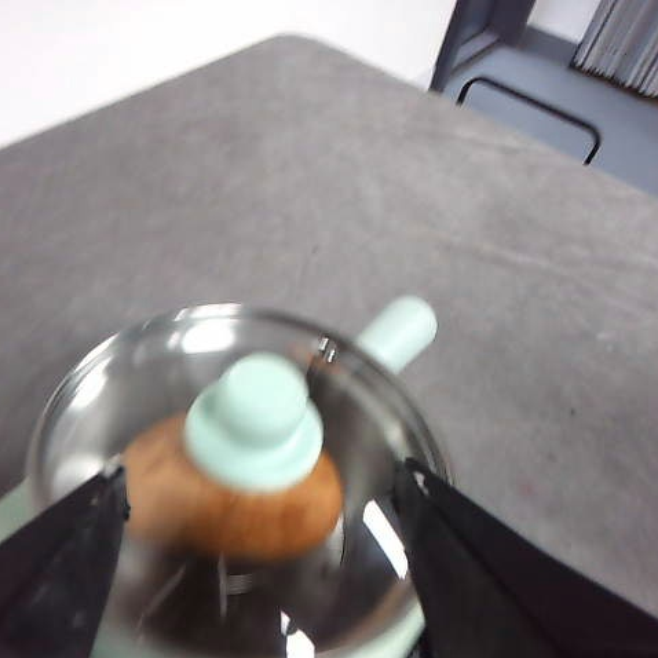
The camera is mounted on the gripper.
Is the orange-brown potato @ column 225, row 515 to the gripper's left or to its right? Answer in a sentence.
To bring the tool in line with the orange-brown potato @ column 225, row 515, nudge it left.
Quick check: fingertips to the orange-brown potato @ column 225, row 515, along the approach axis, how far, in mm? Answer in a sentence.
The remaining forward travel before the fingers are even with the orange-brown potato @ column 225, row 515 is 87 mm.
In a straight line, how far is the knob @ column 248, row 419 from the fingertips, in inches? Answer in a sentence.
Measured from the fingertips, the knob @ column 248, row 419 is 3.3 in away.
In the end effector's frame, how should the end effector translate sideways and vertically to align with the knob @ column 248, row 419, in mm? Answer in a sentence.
It's 6 mm to the left and 28 mm down in the gripper's frame.
